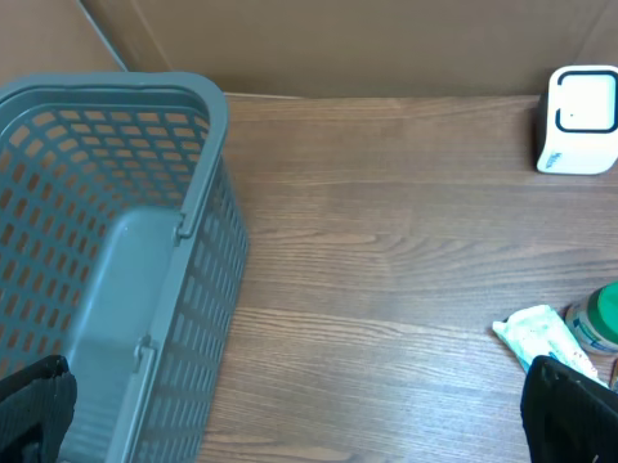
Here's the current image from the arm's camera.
Tell me how far into the scene the surface at (228, 426) sits, measured from the camera. Report lengths in cm.
52.7 centimetres.
Tell me how far into the scene the surface at (599, 292) sits, measured from the camera. Report lengths in cm.
46.1 centimetres.
Tell me how far into the scene the surface at (97, 171) sits, measured from the camera. Report lengths in cm.
56.4 centimetres.
Tell me how far into the scene the surface at (299, 43) sits, measured from the camera. Report lengths in cm.
66.8 centimetres.
Tell me how far into the scene the surface at (455, 45) sits, measured from the camera. Report lengths in cm.
62.3 centimetres.
